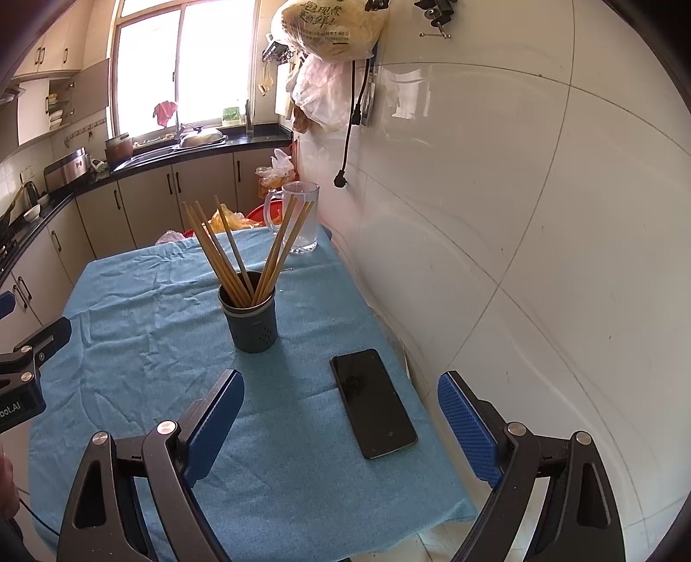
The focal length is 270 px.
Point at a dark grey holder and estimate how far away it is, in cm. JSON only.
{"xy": [253, 322], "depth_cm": 34.6}
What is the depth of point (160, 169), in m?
1.107
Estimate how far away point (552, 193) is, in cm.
21.7
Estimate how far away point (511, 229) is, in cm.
29.3
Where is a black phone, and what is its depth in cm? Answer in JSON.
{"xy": [372, 401], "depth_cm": 34.5}
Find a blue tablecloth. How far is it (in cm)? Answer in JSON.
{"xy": [142, 312], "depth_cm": 41.5}
